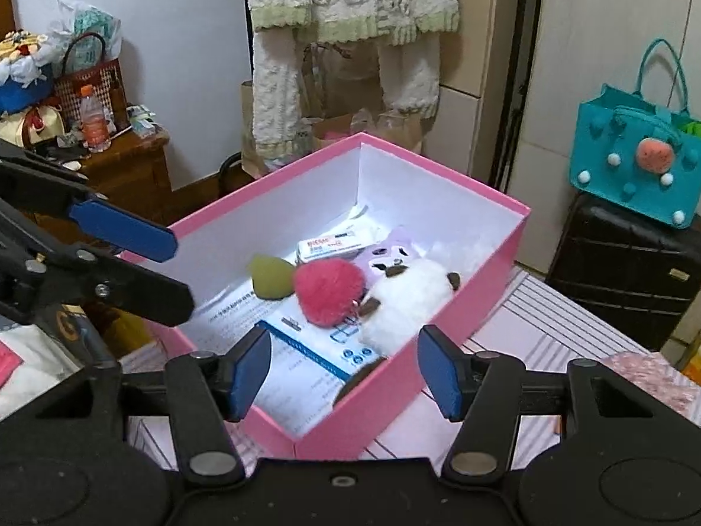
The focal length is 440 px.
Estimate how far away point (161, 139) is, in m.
1.054
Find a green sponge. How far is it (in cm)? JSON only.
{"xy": [271, 274], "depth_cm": 41.0}
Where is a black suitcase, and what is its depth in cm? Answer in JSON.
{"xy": [630, 269], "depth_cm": 79.3}
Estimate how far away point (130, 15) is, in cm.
114.7
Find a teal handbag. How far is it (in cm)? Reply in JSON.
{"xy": [643, 157], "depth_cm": 68.7}
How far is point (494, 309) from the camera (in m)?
0.420
